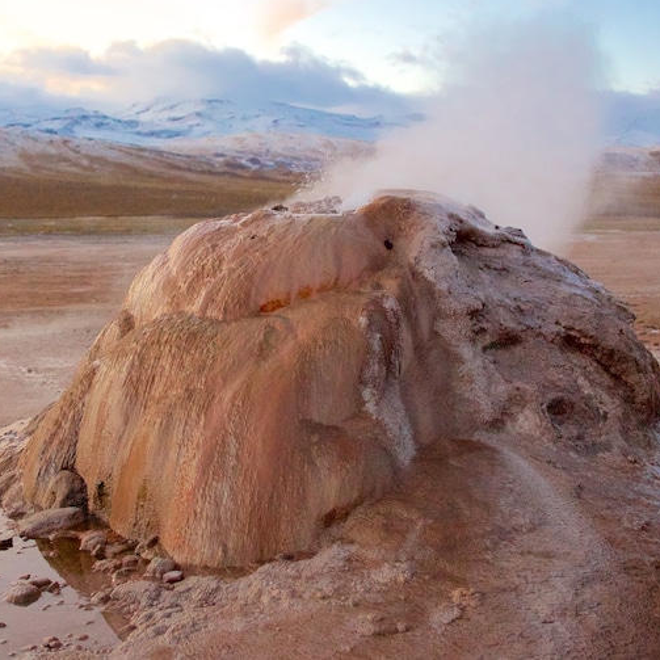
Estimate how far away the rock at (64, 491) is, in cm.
558.6
